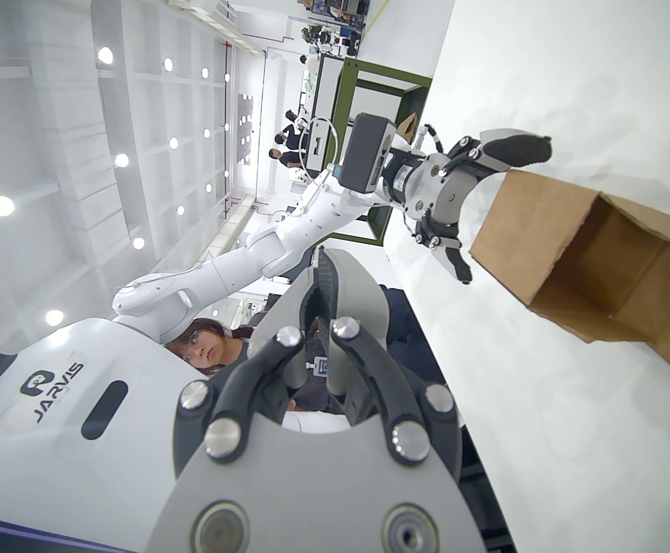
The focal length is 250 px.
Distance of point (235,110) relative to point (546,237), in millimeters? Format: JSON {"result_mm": 7988}
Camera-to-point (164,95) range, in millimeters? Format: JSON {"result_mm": 4547}
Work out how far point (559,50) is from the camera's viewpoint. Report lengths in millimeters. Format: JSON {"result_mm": 224}
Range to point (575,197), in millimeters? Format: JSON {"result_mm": 142}
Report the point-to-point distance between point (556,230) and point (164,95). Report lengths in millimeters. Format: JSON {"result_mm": 6333}
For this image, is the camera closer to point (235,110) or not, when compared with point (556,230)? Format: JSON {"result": false}
